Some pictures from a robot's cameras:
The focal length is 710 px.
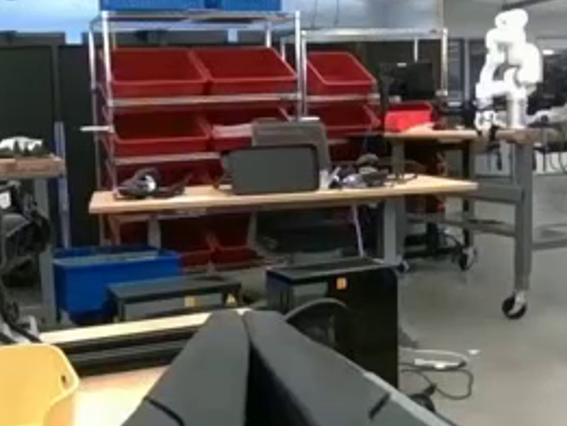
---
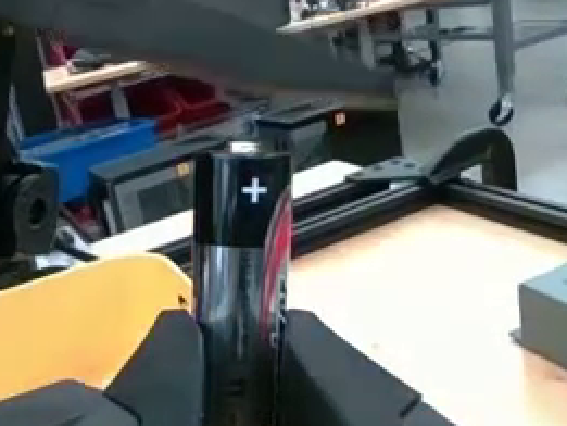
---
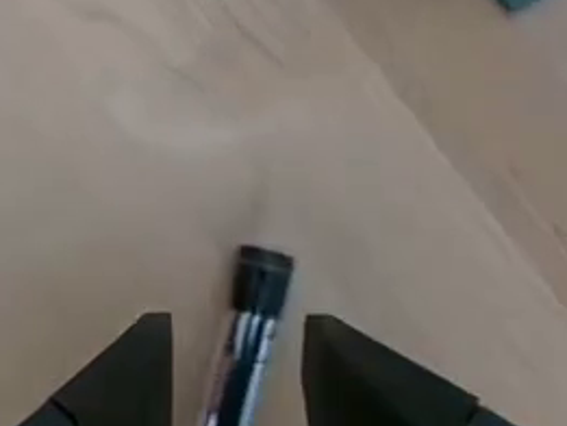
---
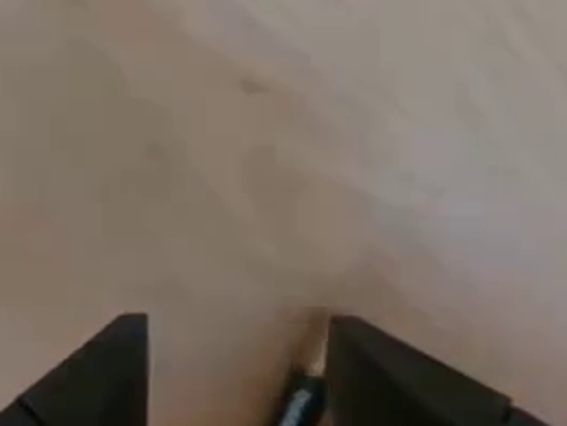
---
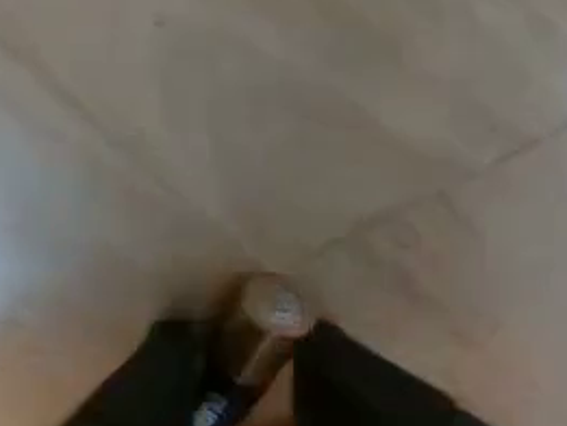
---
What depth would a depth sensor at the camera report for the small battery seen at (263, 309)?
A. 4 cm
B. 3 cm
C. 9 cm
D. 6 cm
C
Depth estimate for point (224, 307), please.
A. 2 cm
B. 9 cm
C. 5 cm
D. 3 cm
B
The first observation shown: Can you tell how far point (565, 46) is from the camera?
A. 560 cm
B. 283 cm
A
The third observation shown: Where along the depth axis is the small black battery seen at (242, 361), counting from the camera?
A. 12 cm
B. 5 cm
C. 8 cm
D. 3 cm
A
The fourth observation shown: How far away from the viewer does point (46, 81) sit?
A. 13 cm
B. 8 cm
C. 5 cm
A
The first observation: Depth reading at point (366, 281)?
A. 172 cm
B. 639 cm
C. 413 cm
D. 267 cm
D
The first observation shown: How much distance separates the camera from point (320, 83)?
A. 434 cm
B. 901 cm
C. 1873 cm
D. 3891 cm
A
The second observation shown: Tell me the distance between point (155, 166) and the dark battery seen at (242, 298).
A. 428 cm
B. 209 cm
B
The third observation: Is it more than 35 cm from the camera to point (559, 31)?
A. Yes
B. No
B
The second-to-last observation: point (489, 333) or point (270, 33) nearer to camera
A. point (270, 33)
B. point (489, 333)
A
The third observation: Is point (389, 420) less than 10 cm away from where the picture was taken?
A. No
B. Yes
B
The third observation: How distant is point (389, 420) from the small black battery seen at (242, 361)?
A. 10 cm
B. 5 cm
B
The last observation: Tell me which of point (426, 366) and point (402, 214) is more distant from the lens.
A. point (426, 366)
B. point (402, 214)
A
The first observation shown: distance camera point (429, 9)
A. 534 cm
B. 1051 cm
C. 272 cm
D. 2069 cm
A
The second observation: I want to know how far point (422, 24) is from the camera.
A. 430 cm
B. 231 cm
A
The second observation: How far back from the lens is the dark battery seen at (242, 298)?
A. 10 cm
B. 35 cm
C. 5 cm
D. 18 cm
A
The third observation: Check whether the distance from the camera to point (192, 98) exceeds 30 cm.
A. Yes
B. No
B
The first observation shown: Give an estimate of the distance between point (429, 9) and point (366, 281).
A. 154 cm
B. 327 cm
B
